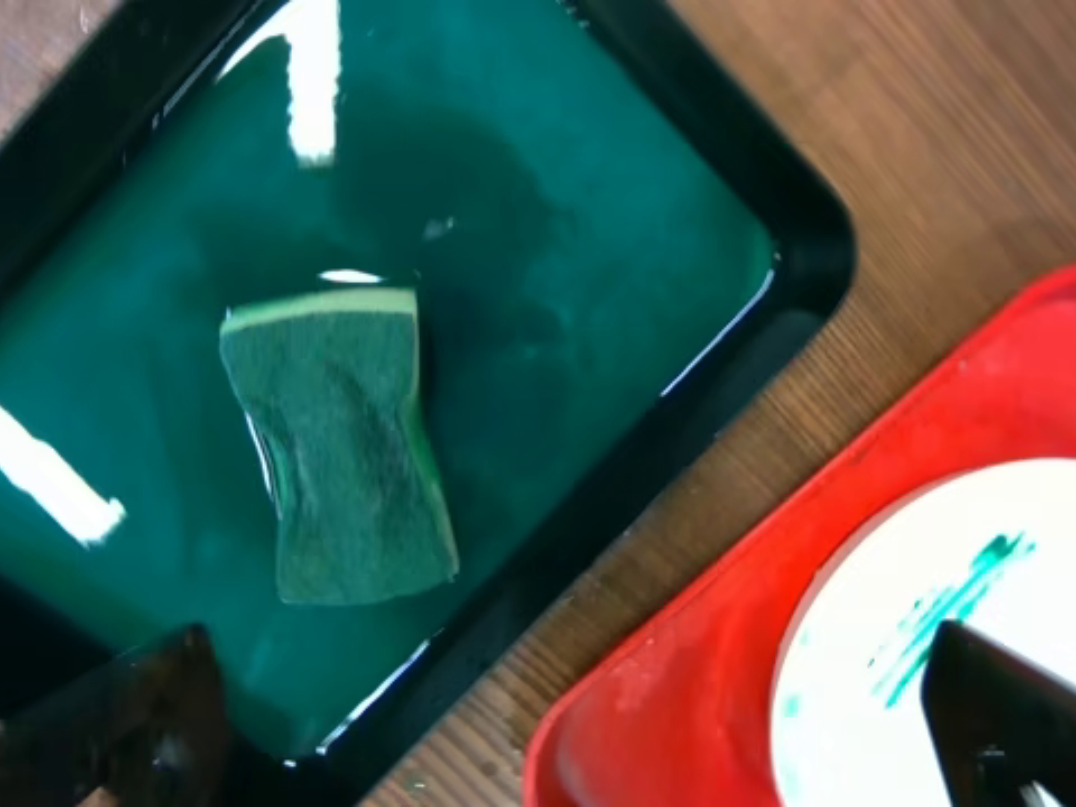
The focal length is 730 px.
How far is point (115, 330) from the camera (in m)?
0.223
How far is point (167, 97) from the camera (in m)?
0.210
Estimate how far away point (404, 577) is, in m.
0.228
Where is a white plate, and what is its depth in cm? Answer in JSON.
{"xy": [1045, 550], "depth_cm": 28.1}
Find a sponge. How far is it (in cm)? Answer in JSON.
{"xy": [321, 348], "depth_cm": 20.7}
